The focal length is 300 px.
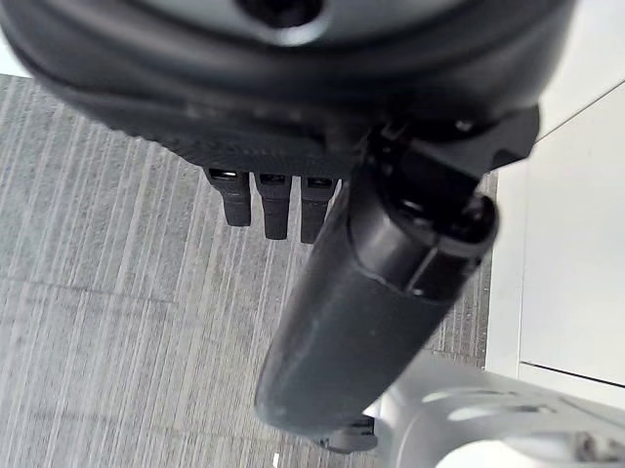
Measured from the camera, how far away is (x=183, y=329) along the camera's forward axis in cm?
51.8

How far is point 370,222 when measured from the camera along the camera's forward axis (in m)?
0.050

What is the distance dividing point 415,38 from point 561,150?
59.7 cm

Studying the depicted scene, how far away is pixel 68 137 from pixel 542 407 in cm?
71.7

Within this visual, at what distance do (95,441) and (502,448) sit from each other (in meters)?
0.659

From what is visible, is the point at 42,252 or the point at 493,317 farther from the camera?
the point at 493,317

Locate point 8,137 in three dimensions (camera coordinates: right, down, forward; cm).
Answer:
(-55.9, -18.9, 50.9)

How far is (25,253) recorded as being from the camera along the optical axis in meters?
0.498

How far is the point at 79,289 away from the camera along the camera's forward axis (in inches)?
19.92

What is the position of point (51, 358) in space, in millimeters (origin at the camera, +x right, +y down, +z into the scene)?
(-461, 189, 491)

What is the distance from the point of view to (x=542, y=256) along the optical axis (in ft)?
1.631

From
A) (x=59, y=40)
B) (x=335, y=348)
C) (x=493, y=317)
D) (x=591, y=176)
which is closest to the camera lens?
(x=59, y=40)

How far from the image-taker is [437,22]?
40 mm

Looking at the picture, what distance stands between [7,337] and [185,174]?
39.9cm

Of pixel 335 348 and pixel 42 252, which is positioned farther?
pixel 42 252

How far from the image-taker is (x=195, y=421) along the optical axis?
0.507 m

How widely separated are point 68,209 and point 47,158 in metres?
0.099

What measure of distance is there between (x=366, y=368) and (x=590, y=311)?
484mm

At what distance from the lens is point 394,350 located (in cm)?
6.1

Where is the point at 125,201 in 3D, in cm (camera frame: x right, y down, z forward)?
(-35.7, -7.8, 52.7)

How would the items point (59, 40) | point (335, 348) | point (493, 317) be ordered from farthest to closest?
point (493, 317), point (335, 348), point (59, 40)

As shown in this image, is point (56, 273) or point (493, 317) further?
point (493, 317)

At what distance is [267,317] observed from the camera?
0.528m
